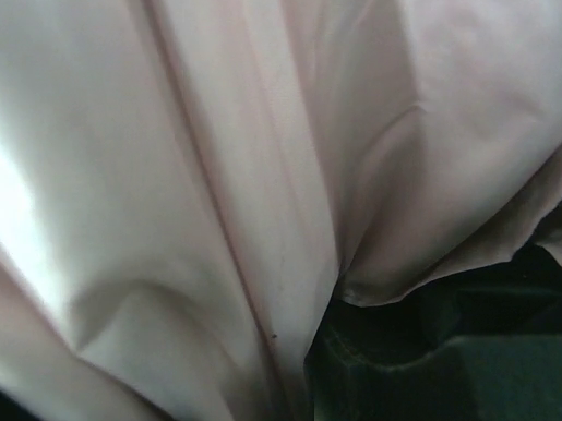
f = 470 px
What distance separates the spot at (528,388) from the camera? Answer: That's 0.034 metres.
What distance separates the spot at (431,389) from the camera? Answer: That's 0.038 metres.
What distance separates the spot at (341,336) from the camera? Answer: That's 0.080 metres.
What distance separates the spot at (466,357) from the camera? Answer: That's 0.035 metres.
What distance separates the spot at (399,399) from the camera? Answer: That's 0.045 metres.
